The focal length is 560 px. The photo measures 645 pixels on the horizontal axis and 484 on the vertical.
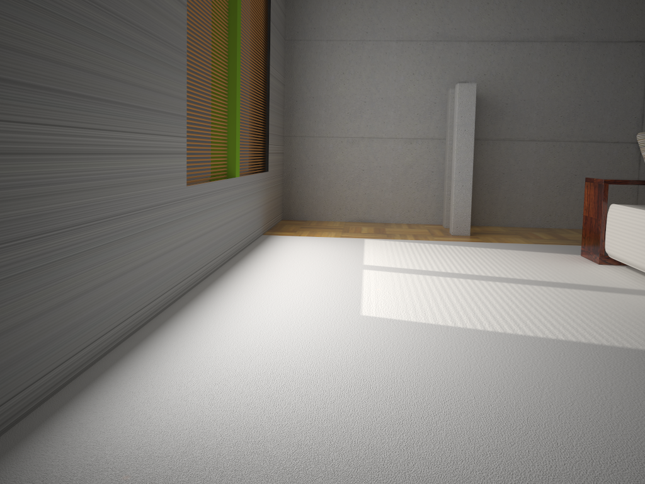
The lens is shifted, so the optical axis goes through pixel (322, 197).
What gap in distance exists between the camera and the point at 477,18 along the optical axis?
6904 mm

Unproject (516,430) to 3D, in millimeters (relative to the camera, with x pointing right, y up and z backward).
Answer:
(631, -758, -1815)

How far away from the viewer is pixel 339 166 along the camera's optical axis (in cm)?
718

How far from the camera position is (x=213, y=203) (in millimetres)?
3994

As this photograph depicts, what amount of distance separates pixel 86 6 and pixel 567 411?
91.3 inches

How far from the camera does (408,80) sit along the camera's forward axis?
703 centimetres

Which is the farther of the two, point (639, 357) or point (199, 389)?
point (639, 357)

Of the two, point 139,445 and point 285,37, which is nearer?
point 139,445

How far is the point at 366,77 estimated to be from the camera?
278 inches

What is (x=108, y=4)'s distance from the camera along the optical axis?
2.33 metres

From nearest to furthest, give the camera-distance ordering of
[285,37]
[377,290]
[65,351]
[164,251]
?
[65,351]
[164,251]
[377,290]
[285,37]

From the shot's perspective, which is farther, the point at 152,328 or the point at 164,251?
the point at 164,251

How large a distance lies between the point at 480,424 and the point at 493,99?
18.8 feet

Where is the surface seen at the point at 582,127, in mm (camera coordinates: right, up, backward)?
(3228, 865, -6901)

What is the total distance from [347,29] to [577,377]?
562 cm

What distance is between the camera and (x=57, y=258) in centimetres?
200

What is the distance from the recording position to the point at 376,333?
2.76 metres

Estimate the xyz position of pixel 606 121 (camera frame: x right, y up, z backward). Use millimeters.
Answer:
(3510, 939, -6872)

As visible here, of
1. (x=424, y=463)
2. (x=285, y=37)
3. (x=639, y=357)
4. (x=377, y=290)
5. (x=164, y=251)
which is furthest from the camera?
(x=285, y=37)

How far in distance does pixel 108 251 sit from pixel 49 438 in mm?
858

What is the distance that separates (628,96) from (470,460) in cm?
649

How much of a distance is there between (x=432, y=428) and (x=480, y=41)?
600 cm

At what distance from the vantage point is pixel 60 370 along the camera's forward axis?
2.04 metres
